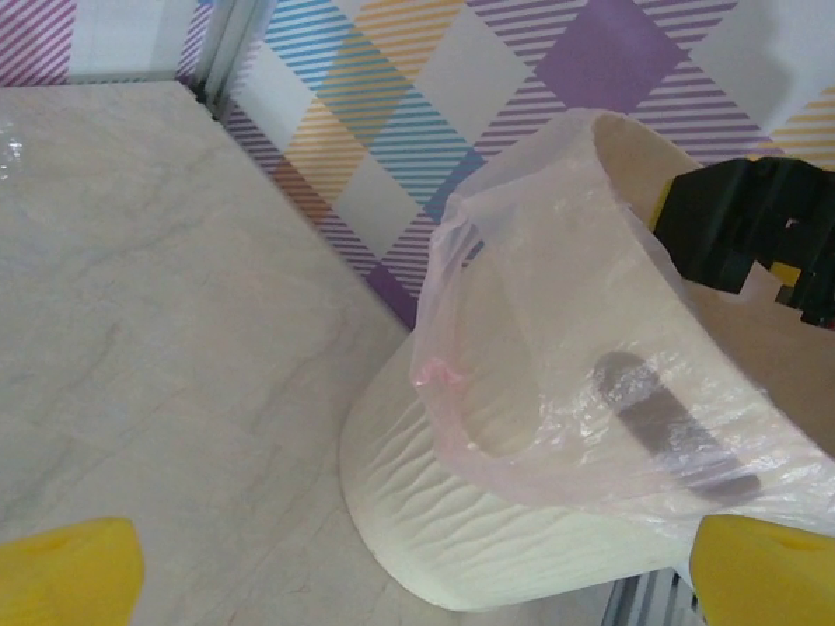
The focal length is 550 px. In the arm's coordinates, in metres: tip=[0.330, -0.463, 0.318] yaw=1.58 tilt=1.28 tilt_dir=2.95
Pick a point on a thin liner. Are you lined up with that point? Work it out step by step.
Thin liner: at (531, 406)
Where the gripper would land if lowered straight down: below the picture
Gap right in the picture ≈ 0.110 m
Gap up in the picture ≈ 0.114 m
Picture right, in the arm's axes = (cos(yaw), sin(yaw)) = (cos(1.58), sin(1.58)) = (-0.009, 1.000)
Picture up, in the arm's axes = (-sin(yaw), cos(yaw)) = (-1.000, -0.009)
Move = gap right × picture right + gap up × picture up = 0.110 × (-0.009, 1.000) + 0.114 × (-1.000, -0.009) = (-0.115, 0.109) m
New position = tip + move = (0.330, -0.463) + (-0.115, 0.109) = (0.215, -0.354) m
Distance to move = √((-0.115)² + 0.109²) = 0.158 m
Lined up (within 0.02 m)? 0.158 ≥ 0.02, so no
